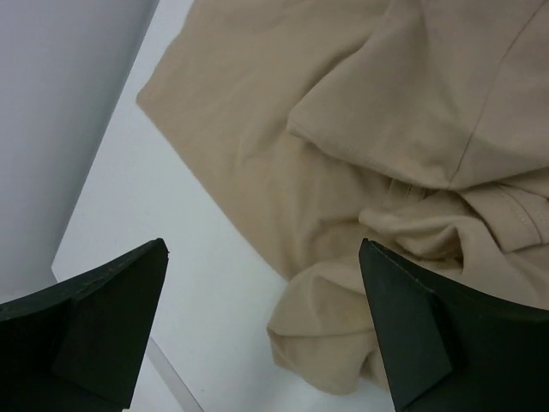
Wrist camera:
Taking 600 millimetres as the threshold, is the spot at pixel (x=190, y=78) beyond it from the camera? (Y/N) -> N
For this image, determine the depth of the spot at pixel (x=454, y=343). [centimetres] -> 7.2 centimetres
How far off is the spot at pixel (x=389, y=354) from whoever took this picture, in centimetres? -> 11.4 centimetres
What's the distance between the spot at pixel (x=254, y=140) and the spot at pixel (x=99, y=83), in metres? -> 0.300 metres
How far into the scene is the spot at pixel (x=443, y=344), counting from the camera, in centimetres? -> 7.6 centimetres
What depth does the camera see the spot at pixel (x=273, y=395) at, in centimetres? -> 28.3 centimetres
